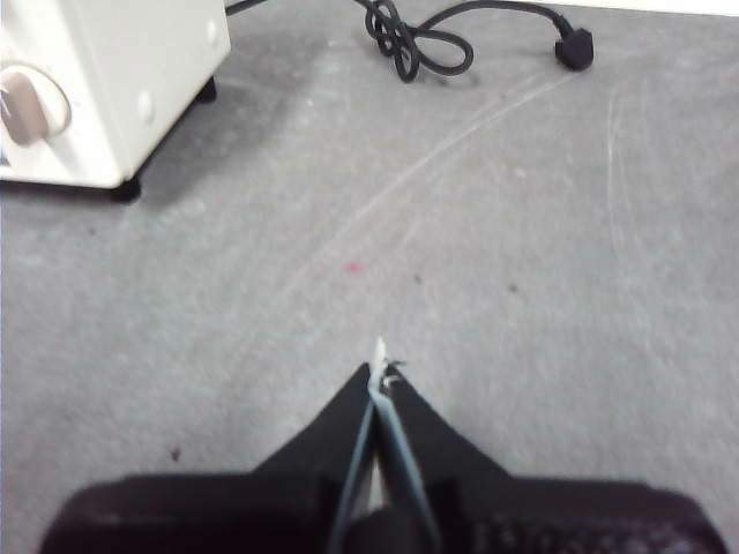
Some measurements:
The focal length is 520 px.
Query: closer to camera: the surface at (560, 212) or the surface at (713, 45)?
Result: surface at (560, 212)
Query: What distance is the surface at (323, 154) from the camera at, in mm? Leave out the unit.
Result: 377
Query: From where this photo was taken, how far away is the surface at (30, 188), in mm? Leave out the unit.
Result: 331
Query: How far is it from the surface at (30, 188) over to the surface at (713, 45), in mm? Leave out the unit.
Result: 652
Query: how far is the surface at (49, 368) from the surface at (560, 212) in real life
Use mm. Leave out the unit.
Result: 295
